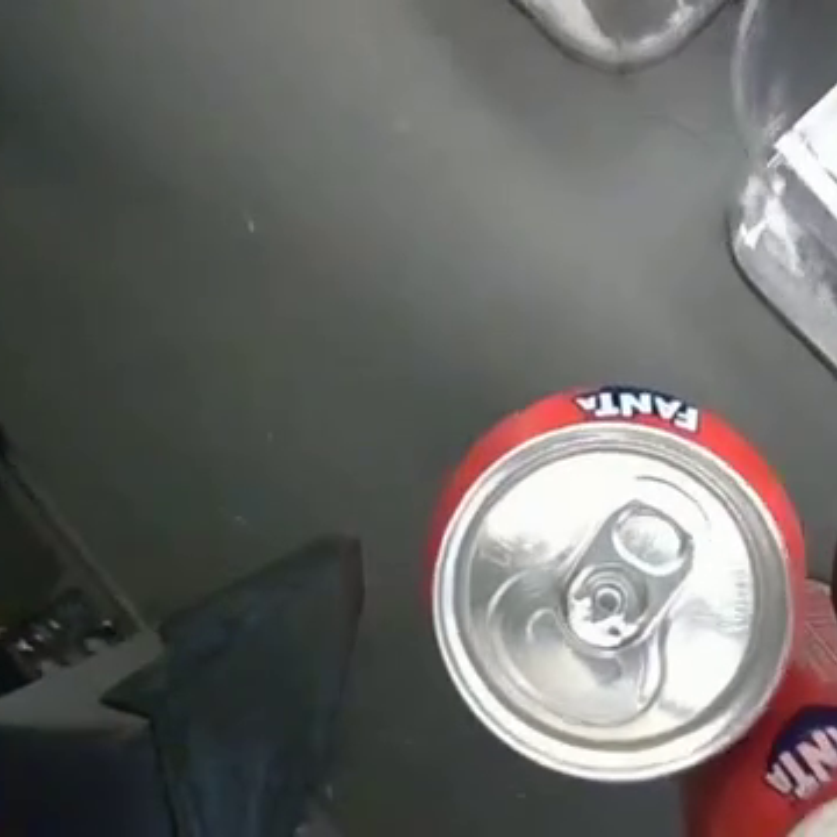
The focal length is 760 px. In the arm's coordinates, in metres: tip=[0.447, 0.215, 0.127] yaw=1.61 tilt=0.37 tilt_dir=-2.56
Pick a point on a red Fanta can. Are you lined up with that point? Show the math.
Red Fanta can: at (612, 610)
Where the gripper would land: (606, 542)
Gap right in the image ≈ 0.001 m
Gap up in the image ≈ -0.010 m
Image right, in the arm's axes = (cos(yaw), sin(yaw)) = (cos(1.61), sin(1.61)) = (-0.039, 0.999)
Image up, in the arm's axes = (-sin(yaw), cos(yaw)) = (-0.999, -0.039)
Move = gap right * image right + gap up * image up = 0.001 * (-0.039, 0.999) + (-0.010) * (-0.999, -0.039) = (0.010, 0.001) m
Target = tip + move = (0.447, 0.215) + (0.010, 0.001) = (0.457, 0.216) m
Length of the move = sqrt(0.010^2 + 0.001^2) = 0.010 m
Lined up (within 0.02 m)? 0.010 < 0.02, so yes
